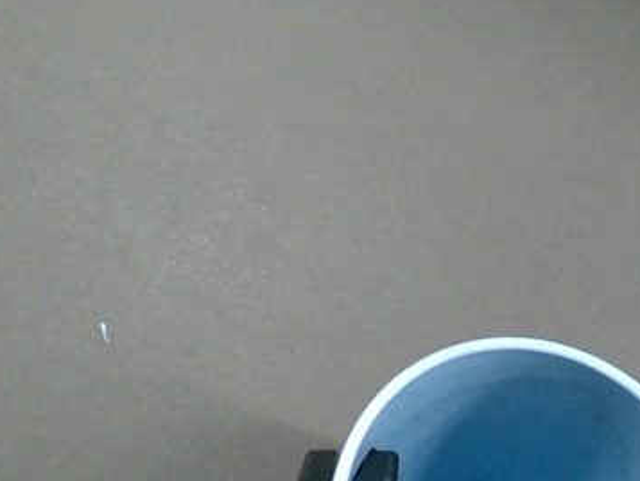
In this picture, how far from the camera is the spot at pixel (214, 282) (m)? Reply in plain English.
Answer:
The camera is separated from the spot at pixel (214, 282) by 0.292 meters.
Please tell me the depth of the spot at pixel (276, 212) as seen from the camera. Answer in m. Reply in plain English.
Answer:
The spot at pixel (276, 212) is at a depth of 0.302 meters.
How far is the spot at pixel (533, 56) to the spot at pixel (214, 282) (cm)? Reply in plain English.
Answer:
From the spot at pixel (533, 56) to the spot at pixel (214, 282) it is 18.2 centimeters.
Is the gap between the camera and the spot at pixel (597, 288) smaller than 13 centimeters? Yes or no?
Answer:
no
